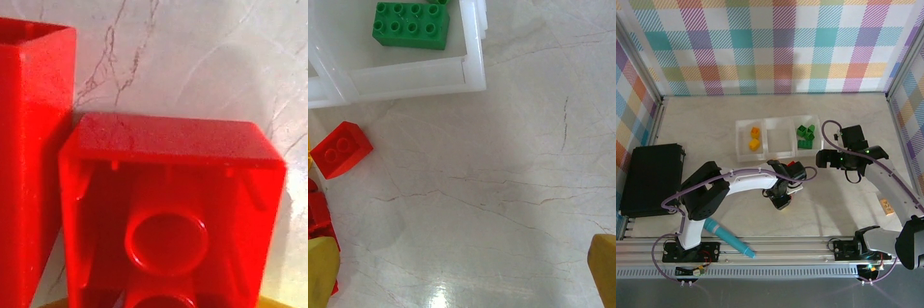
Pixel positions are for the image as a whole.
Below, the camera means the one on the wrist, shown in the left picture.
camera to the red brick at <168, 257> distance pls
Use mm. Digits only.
62
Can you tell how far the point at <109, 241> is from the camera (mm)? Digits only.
70
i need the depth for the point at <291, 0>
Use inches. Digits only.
2.6
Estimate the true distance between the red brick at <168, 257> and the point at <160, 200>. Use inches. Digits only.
0.4
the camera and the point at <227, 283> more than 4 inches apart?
no
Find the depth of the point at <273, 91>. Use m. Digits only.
0.072
